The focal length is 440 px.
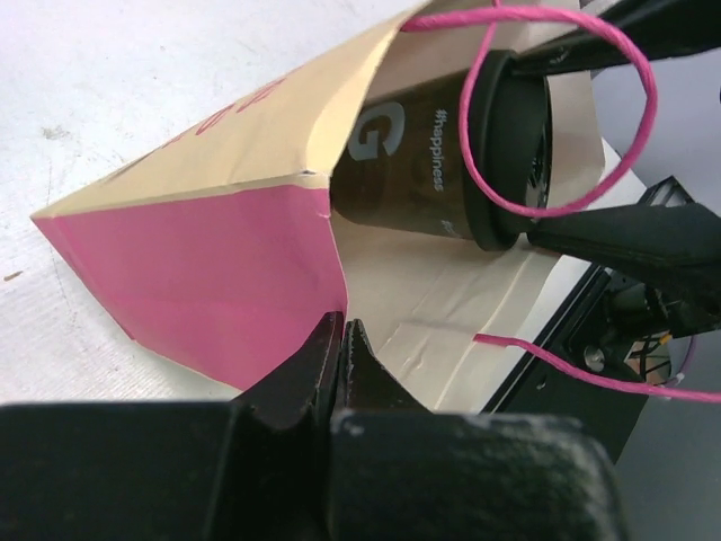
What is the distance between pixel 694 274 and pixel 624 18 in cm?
9.3

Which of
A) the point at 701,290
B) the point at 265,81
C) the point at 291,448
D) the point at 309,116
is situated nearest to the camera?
the point at 291,448

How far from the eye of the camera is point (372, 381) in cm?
8.9

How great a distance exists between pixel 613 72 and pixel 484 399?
21.67 inches

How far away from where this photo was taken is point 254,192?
123mm

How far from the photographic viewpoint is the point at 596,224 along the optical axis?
197mm

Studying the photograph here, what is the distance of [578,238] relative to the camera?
193 mm

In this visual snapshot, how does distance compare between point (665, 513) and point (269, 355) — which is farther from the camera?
point (665, 513)

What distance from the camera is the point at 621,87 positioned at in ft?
2.187

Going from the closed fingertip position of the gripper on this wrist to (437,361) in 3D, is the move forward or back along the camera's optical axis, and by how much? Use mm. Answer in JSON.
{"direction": "forward", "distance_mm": 36}

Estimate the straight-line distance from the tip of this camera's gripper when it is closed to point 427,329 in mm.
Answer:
68

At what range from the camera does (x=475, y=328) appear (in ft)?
0.626

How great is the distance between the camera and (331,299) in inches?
5.35

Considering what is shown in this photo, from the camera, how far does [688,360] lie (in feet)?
1.873

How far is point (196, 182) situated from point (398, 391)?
3.82 inches

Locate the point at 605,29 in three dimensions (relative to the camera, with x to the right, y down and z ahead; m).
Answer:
(0.075, -0.075, 0.133)

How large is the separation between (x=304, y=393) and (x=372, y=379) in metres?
0.015

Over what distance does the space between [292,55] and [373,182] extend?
13.82 inches

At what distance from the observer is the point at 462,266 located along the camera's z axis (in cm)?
23.5

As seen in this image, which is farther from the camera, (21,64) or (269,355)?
(21,64)

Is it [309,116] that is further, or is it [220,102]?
[220,102]

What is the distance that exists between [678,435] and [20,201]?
0.714 meters

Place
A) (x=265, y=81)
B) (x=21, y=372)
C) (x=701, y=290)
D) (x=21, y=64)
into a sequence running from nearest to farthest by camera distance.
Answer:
(x=701, y=290)
(x=21, y=372)
(x=21, y=64)
(x=265, y=81)

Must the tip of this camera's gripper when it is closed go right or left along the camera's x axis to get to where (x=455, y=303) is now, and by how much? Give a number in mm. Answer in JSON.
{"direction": "right", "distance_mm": 52}

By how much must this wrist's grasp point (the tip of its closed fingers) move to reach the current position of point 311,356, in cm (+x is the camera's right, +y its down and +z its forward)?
(-0.6, 0.2, -4.5)

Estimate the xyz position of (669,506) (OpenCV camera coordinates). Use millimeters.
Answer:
(340, 252, 479)

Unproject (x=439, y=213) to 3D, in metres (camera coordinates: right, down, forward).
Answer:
(0.037, -0.028, 0.198)
